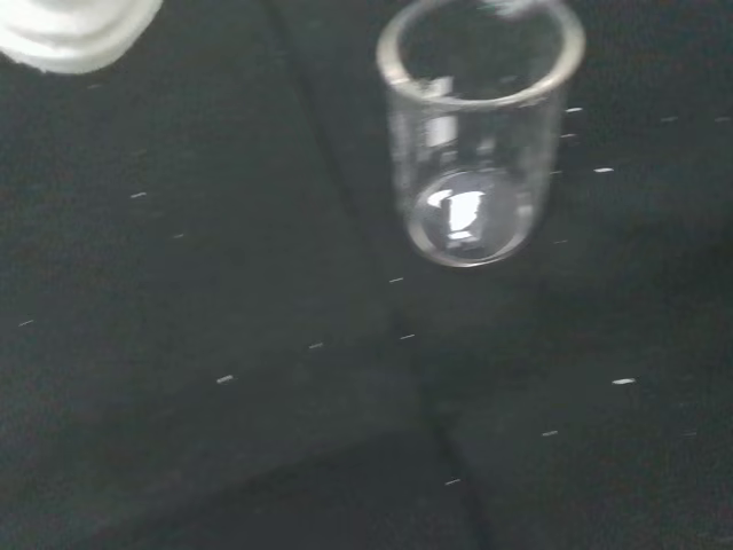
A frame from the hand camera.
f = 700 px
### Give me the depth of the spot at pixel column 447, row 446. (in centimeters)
26.9 centimeters.

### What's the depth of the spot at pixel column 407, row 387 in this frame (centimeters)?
28.5 centimeters.

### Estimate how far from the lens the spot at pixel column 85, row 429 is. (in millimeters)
287 millimeters.

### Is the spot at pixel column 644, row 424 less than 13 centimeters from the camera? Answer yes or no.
No.

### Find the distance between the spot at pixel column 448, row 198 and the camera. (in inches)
11.5 inches.

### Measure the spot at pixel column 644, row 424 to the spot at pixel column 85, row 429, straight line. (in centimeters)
22.1 centimeters.

